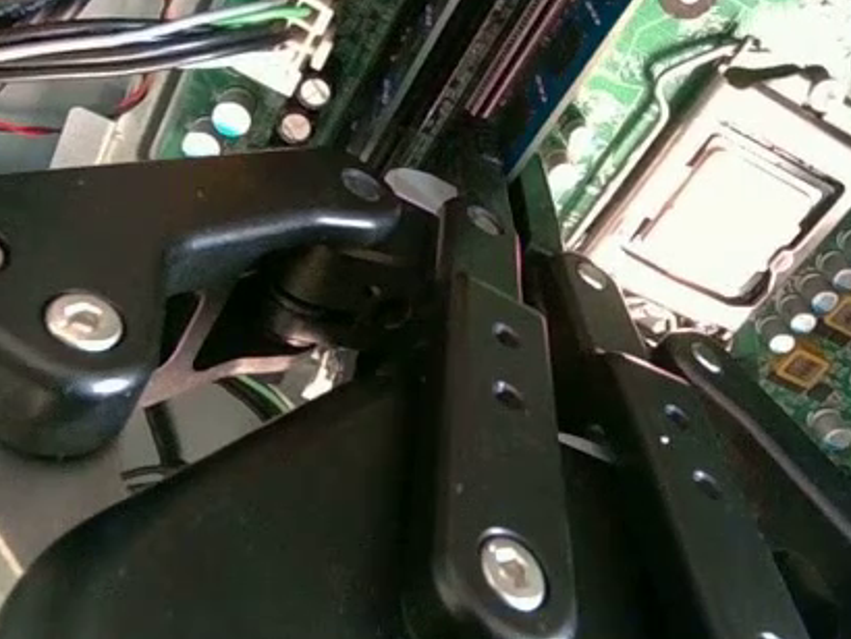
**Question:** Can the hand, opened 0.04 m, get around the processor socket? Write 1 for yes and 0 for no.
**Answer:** 0

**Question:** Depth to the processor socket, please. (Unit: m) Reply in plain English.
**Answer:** 0.179 m, roughly.

